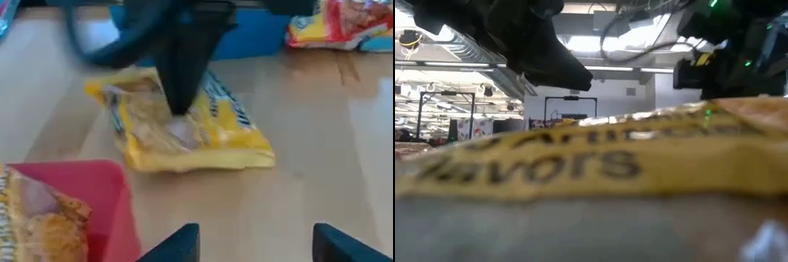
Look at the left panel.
(1) How far must the arm move sideways so the gripper is aligned with the red bin @ x=102, y=198?
Solution: left by 85 millimeters
(2) If the gripper moves 300 millimeters in the direction it points, is it still short of the red bin @ x=102, y=198, or not?
Solution: no
